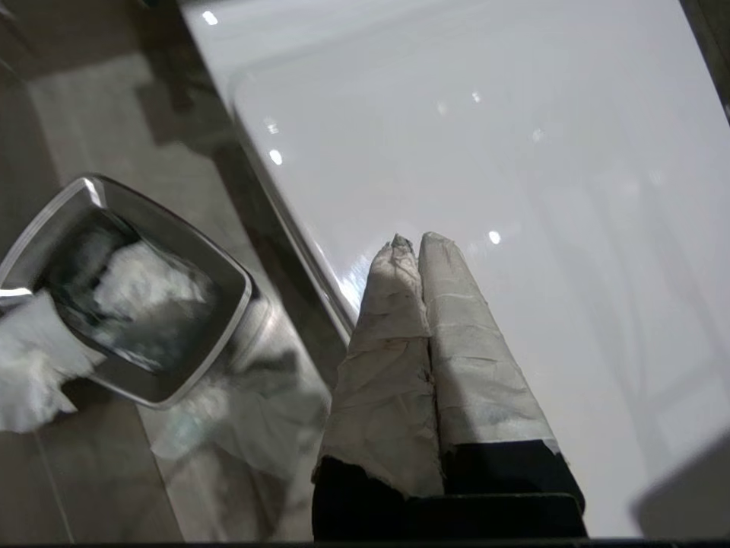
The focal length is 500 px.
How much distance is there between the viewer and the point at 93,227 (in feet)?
2.09

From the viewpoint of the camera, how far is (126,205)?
0.60 m

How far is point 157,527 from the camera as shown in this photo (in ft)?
2.45

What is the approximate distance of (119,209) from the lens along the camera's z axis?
61.8 cm

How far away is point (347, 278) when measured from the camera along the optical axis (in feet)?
1.23

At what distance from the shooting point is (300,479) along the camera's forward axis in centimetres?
80.6

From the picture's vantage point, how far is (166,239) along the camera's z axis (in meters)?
0.62
